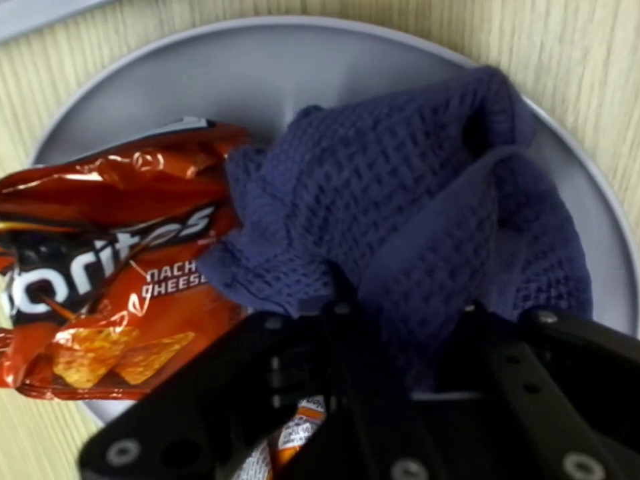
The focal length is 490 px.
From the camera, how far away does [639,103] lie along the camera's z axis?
6.41 inches

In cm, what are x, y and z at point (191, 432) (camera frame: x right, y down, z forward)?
(-2.3, 3.3, 8.4)

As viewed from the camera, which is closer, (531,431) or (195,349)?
(531,431)

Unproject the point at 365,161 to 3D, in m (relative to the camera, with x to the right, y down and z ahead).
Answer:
(0.012, -0.021, 0.128)

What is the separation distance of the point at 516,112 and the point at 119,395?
19.1 cm

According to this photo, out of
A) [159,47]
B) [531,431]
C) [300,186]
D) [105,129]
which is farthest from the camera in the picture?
[105,129]

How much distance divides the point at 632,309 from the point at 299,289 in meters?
0.125

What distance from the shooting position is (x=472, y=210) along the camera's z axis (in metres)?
0.119

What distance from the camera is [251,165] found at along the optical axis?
15.6 centimetres

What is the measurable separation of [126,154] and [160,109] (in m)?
0.031

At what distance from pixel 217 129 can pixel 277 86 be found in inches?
1.05

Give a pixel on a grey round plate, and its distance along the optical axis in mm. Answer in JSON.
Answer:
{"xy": [231, 73], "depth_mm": 167}

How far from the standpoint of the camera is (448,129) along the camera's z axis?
0.421 ft

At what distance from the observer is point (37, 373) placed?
190 mm

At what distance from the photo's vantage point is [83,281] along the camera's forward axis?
145 millimetres

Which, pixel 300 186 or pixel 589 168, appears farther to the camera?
pixel 589 168

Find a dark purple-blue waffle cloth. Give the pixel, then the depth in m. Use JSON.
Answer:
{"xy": [417, 200], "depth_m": 0.124}

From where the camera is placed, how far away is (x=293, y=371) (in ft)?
0.376

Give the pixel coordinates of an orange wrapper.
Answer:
(296,433)

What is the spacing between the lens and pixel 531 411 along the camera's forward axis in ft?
0.274
